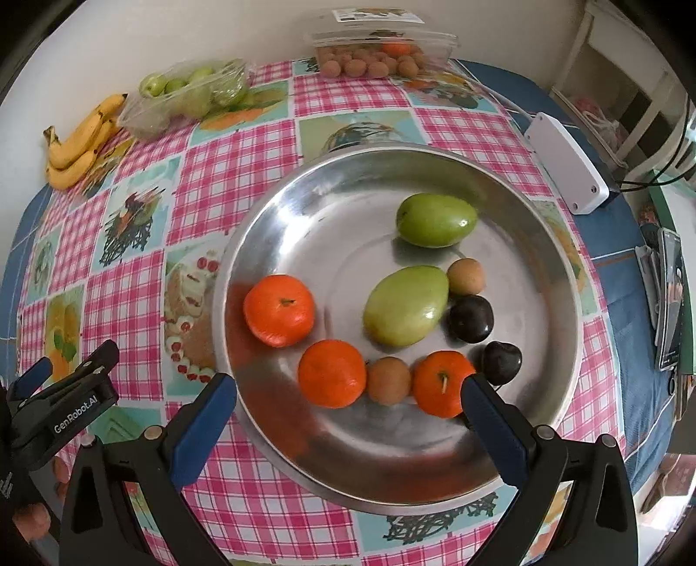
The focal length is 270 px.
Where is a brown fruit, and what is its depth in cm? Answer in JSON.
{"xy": [387, 374], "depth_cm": 13.0}
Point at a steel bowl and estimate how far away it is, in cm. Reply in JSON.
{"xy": [325, 228], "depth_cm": 17.6}
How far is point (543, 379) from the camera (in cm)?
13.2
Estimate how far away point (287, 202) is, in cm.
15.9
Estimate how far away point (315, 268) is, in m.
0.17
